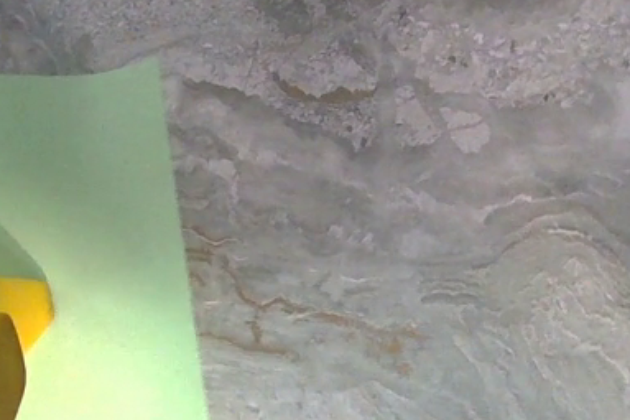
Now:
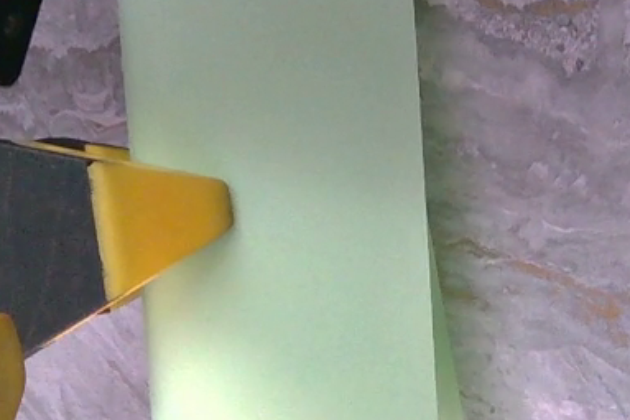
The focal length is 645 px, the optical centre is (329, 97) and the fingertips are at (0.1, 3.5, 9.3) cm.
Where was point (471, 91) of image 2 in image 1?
[281, 167]
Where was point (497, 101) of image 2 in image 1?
[302, 174]
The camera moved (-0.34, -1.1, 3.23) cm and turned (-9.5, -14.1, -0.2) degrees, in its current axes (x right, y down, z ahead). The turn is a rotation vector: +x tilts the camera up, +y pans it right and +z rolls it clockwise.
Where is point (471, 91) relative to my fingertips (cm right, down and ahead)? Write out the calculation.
Match in image 1: (281, 167)
Lens distortion: small
Without the rotation = (281, 167) rotated by (9.5, 14.1, 0.2) degrees = (441, 60)
Shift in y = 60 − 91 = -31 px
Pixels from centre = 60 − 97 = -37 px
Depth = (focal length × move down − pixels from centre × move ahead) / shift = (645 × (-1.1) − (-37) × 3.23) / (-31) = (-709.5 − (-119.51)) / (-31) = -589.99 / (-31) = 19.0 cm
Right of the camera = (x − centre x) × depth / focal length = (471 − 329) × 19.0 / 645 = 4.2 cm
Down from the camera = (y − centre y) × depth / focal length = (91 − 97) × 19.0 / 645 = -0.2 cm
Offset = (right, down, depth) − fingertips = (4.2, -0.2, 19.0) − (0.1, 3.5, 9.3) = (4.1, -3.7, 9.7) cm
If I closed now, would that point be between the fingertips? no
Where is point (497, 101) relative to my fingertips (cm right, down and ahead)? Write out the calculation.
Match in image 1: (302, 174)
Lens distortion: small
Without the rotation = (302, 174) rotated by (9.5, 14.1, 0.2) degrees = (463, 67)
Shift in x = 463 − 497 = -34 px
Pixels from centre = 463 − 329 = 134 px
Depth = (focal length × move right − pixels from centre × move ahead) / shift = (645 × (-0.34) − 134 × 3.23) / (-34) = (-219.3 − 432.82) / (-34) = -652.12 / (-34) = 19.2 cm
Right of the camera = (x − centre x) × depth / focal length = (497 − 329) × 19.2 / 645 = 5.0 cm
Down from the camera = (y − centre y) × depth / focal length = (101 − 97) × 19.2 / 645 = 0.1 cm
Offset = (right, down, depth) − fingertips = (5.0, 0.1, 19.2) − (0.1, 3.5, 9.3) = (4.9, -3.4, 9.9) cm
If I closed now, would that point be between the fingertips? no
